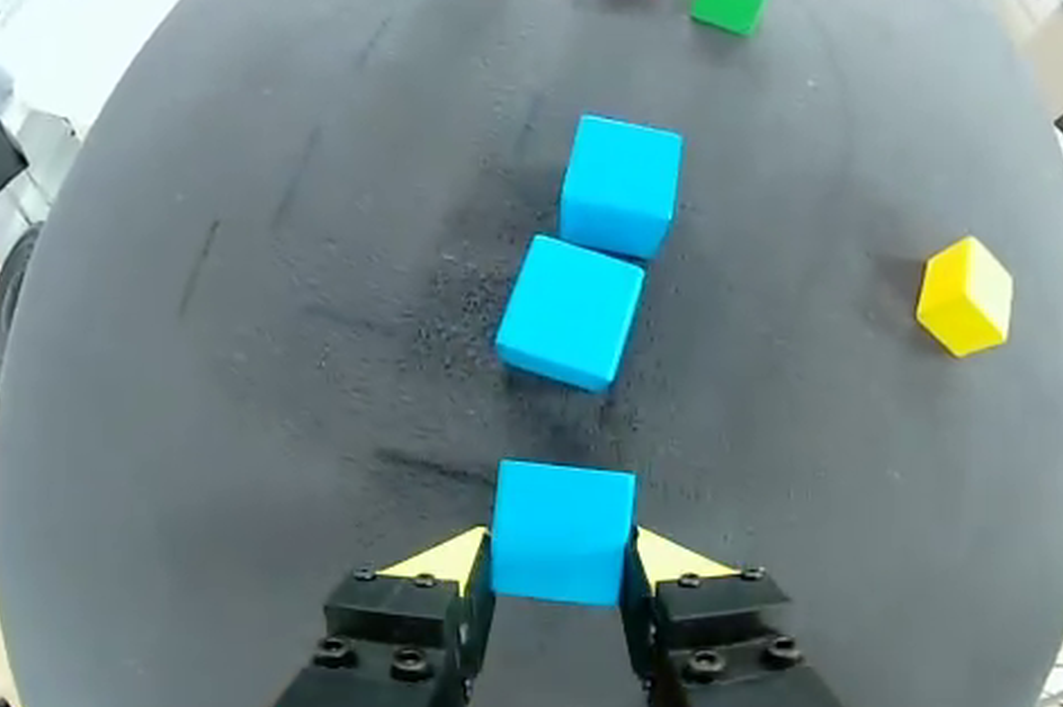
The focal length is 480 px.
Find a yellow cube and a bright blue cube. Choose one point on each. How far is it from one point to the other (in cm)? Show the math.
Yellow cube: pixel (962, 327), depth ≈ 13.1 cm
Bright blue cube: pixel (566, 323), depth ≈ 11.5 cm
Gap across the image ≈ 15.2 cm
Depth gap = 13.1 − 11.5 = 1.6 cm
Total distance = √(gap across the image² + depth gap²) = √(15.2² + 1.6²) = 15.3 cm
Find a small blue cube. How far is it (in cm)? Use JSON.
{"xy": [561, 518], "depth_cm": 10.2}
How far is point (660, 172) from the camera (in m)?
0.12
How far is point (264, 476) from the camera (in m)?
0.13
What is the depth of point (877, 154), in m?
0.16
